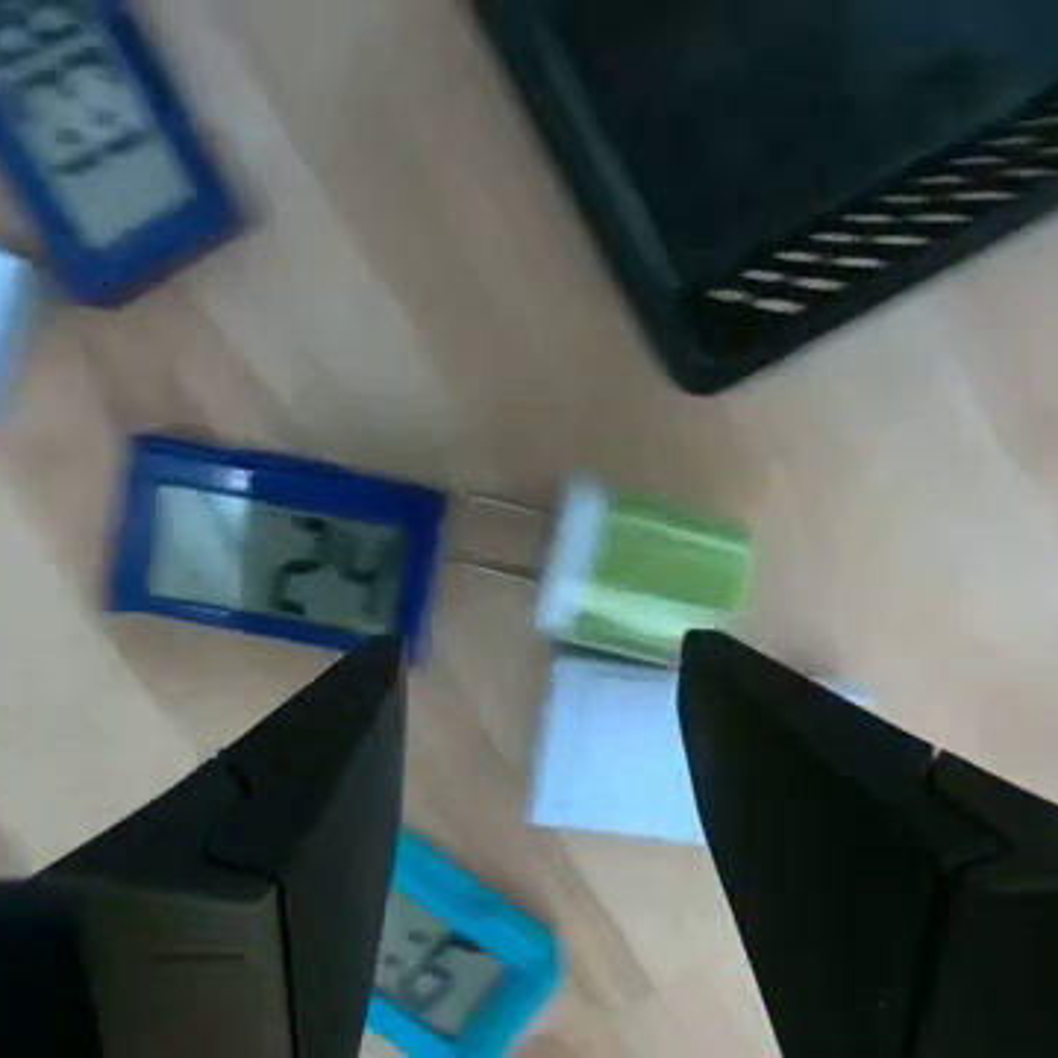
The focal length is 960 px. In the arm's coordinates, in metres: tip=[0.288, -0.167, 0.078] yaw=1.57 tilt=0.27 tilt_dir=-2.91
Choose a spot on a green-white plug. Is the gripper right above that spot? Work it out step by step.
Green-white plug: at (642, 571)
Where the gripper would land: (556, 595)
Offset right in the picture ≈ 0.016 m
Offset up in the picture ≈ 0.005 m
Picture right, in the arm's axes = (cos(yaw), sin(yaw)) = (cos(1.57), sin(1.57)) = (0.001, 1.000)
Picture up, in the arm's axes = (-sin(yaw), cos(yaw)) = (-1.000, 0.001)
Move = offset right × picture right + offset up × picture up = 0.016 × (0.001, 1.000) + 0.005 × (-1.000, 0.001) = (-0.005, 0.016) m
Target = tip + move = (0.288, -0.167) + (-0.005, 0.016) = (0.283, -0.151) m
Distance to move = √((-0.005)² + 0.016²) = 0.017 m
Lined up (within 0.02 m)? 0.017 < 0.02, so yes
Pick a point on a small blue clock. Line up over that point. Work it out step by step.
Small blue clock: at (274, 551)
Where the gripper would land: (556, 595)
Offset right in the picture ≈ -0.055 m
Offset up in the picture ≈ 0.006 m
Picture right, in the arm's axes = (cos(yaw), sin(yaw)) = (cos(1.57), sin(1.57)) = (0.001, 1.000)
Picture up, in the arm's axes = (-sin(yaw), cos(yaw)) = (-1.000, 0.001)
Move = offset right × picture right + offset up × picture up = -0.055 × (0.001, 1.000) + 0.006 × (-1.000, 0.001) = (-0.006, -0.055) m
Target = tip + move = (0.288, -0.167) + (-0.006, -0.055) = (0.282, -0.222) m
Distance to move = √((-0.006)² + (-0.055)²) = 0.055 m
Lined up already (within 0.02 m)? 0.055 ≥ 0.02, so no
